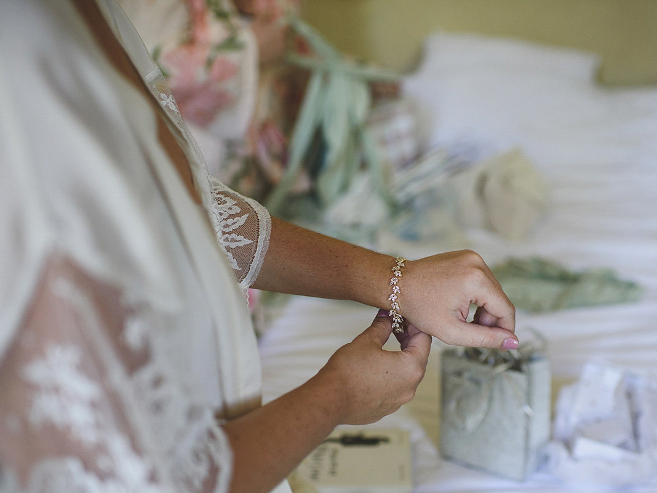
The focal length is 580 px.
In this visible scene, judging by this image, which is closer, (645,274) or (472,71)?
(645,274)

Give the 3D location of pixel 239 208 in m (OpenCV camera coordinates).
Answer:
(-0.10, -0.04, 0.63)

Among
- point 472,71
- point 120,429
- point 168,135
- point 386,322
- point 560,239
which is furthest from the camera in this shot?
point 472,71

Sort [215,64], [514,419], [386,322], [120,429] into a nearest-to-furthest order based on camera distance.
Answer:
1. [120,429]
2. [386,322]
3. [514,419]
4. [215,64]

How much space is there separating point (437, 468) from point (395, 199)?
1.04 metres

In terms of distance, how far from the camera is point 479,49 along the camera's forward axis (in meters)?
2.19

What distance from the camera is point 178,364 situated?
36cm

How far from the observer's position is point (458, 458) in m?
0.84

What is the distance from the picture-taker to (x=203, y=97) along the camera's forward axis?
1.33 m

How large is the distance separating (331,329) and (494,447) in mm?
496

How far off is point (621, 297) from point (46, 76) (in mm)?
1240

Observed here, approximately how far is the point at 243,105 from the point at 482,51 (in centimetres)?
116

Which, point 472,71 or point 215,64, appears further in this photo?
point 472,71

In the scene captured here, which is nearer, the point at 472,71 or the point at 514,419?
the point at 514,419

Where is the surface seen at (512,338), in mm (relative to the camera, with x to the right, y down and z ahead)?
(191, 95, 595)

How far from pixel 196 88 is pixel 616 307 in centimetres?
105

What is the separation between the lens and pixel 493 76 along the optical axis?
2121mm

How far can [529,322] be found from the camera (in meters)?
1.21

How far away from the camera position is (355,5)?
2.39 m

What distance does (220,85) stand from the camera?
4.42 feet

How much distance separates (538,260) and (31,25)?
4.21 ft

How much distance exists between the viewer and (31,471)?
327 mm

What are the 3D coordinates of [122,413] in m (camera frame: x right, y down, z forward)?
(-0.12, 0.09, 0.33)
